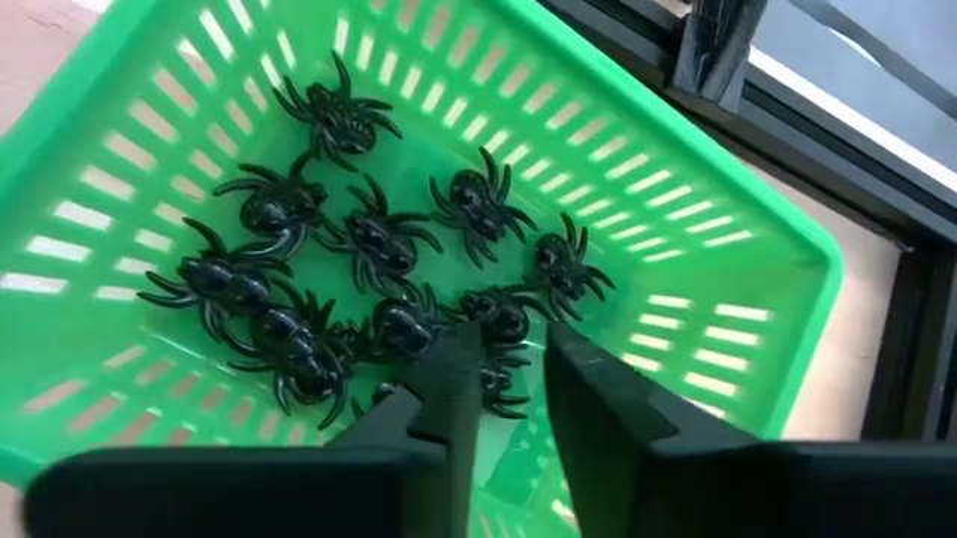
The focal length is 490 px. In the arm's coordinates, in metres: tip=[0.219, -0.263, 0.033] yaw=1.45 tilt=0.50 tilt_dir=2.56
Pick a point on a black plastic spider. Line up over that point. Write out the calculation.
Black plastic spider: at (476, 211)
Spot straight below the gripper: (481, 341)
Error right in the image ≈ -0.003 m
Error up in the image ≈ 0.038 m
Image right, in the arm's axes = (cos(yaw), sin(yaw)) = (cos(1.45), sin(1.45)) = (0.121, 0.993)
Image up, in the arm's axes = (-sin(yaw), cos(yaw)) = (-0.993, 0.121)
Move = error right · image right + error up · image up = -0.003 · (0.121, 0.993) + 0.038 · (-0.993, 0.121) = (-0.038, 0.002) m
Target = tip + move = (0.219, -0.263) + (-0.038, 0.002) = (0.181, -0.261) m
Distance to move = √((-0.038)² + 0.002²) = 0.038 m
Lined up before the move (within 0.02 m)? 0.038 ≥ 0.02, so no
